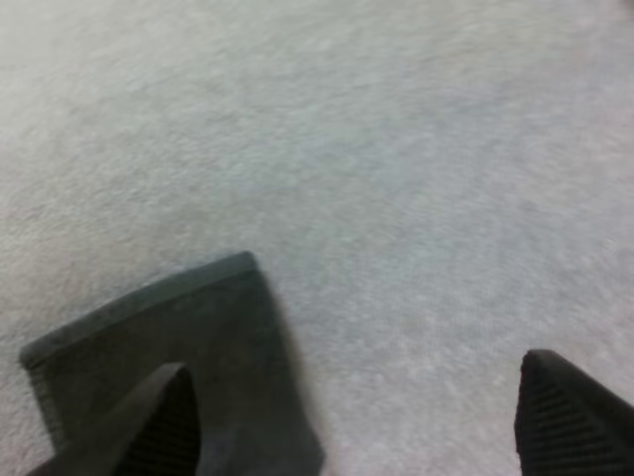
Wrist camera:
- Which one is deeper in the image, the folded towel at (188,356) or pixel (163,108)? Return JSON.
- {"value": "pixel (163,108)"}
- Which one is deeper in the image, pixel (230,106) or pixel (475,458)? Return JSON.
- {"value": "pixel (230,106)"}
- What distance separates the folded towel at (188,356) from pixel (475,458), in centimetres? A rough figure will do. Return JSON.
- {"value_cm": 18}
- What's the spatial distance between pixel (163,108) and pixel (131,186), in centimetres? A rough figure will do. Return JSON.
- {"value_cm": 6}
- Along the viewing direction, how far away is pixel (131,186), in centimetres? A rough figure will do. Return JSON.
- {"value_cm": 40}
- What's the depth to pixel (27,410), in centimetres? A rough figure will do. Return JSON.
- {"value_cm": 38}
- Please give distance of pixel (443,364) from pixel (371,300). (Unit: centimetres) A rough figure will do. Return JSON.
- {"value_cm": 6}
